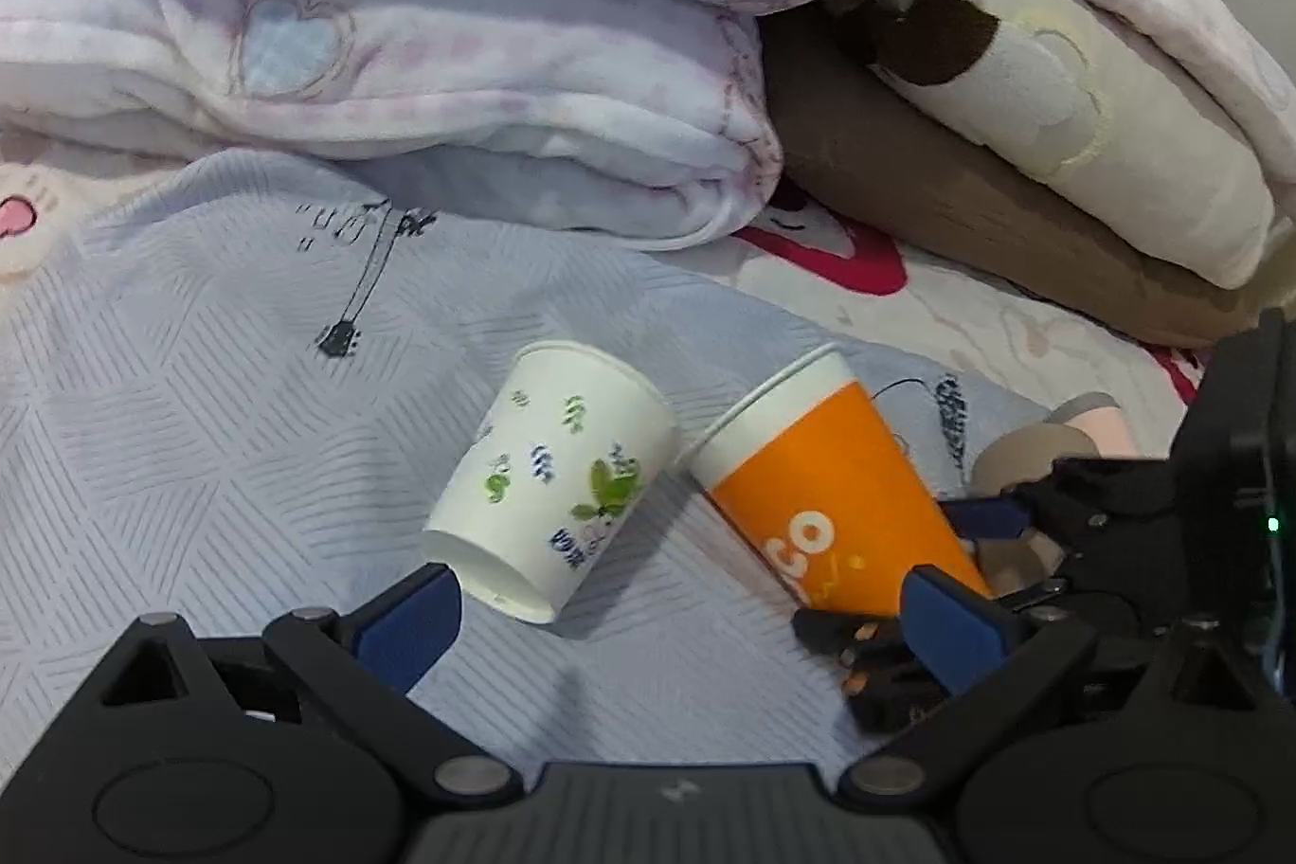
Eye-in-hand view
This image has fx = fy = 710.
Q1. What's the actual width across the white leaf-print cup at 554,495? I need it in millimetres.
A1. ~57mm.

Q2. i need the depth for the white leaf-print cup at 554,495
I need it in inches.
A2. ~8.4in.

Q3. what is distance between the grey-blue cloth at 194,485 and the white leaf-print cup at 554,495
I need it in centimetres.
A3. ~13.7cm.

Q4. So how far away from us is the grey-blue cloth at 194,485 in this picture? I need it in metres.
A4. ~0.212m.

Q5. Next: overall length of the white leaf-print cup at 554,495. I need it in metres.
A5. ~0.098m.

